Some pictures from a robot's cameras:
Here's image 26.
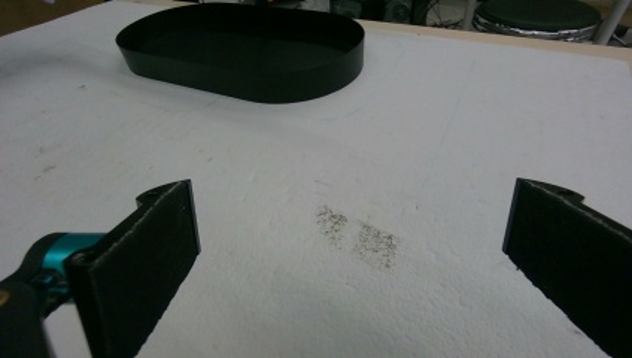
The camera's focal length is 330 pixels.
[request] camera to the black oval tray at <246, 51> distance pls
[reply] About 38.2 centimetres.
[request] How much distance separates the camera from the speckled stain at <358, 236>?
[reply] About 18.0 centimetres.
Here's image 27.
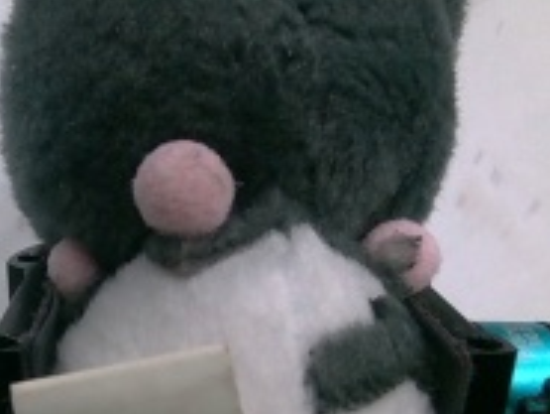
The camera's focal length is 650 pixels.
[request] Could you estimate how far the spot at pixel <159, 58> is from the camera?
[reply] About 7.5 centimetres.
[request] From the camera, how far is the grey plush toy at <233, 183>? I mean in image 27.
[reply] About 7.7 centimetres.
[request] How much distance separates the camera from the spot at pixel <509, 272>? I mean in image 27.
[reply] About 23.2 centimetres.
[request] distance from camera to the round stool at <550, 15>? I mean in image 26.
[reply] About 87.9 centimetres.
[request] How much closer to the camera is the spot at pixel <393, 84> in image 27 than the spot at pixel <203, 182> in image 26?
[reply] 13.9 centimetres.
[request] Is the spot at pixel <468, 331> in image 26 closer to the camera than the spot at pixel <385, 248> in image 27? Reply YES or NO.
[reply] NO.
